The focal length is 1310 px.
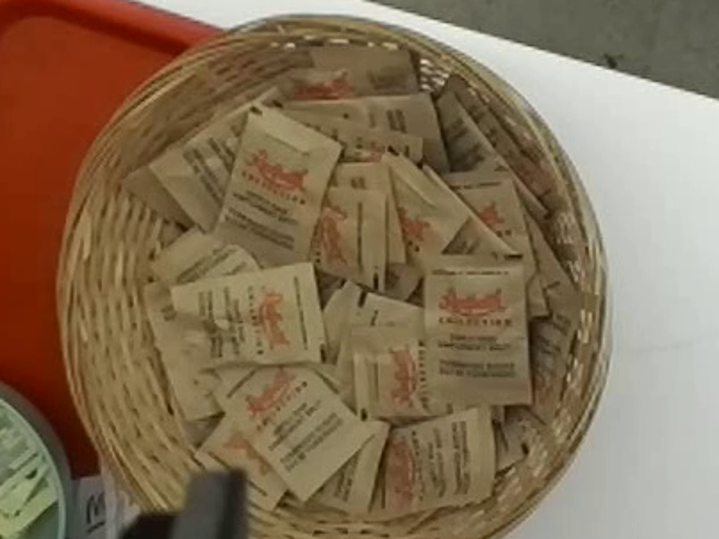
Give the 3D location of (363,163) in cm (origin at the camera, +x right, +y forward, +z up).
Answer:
(0.1, 54.0, 4.3)

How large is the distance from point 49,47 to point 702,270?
0.31 metres

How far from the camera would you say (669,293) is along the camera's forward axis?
587 mm

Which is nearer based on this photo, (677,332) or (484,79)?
(484,79)

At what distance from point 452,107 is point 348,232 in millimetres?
67

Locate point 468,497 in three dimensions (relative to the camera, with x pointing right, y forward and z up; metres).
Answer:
(0.044, 0.528, -0.093)

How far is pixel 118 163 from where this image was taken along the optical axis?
537 millimetres

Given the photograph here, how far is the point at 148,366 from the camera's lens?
54.1 cm

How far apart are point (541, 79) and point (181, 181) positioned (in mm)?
163

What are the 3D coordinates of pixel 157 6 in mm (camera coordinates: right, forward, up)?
(-90, 599, 117)

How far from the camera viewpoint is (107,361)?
530 millimetres

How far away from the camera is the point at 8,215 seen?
0.61 metres

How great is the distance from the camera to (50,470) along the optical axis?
57.1cm

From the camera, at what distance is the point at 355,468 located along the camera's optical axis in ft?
1.74

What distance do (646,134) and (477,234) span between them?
0.10 m

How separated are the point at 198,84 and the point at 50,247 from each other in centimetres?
12.5

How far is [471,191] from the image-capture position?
52.5 centimetres

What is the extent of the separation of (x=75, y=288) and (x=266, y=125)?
10.2cm

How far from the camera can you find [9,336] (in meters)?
0.62
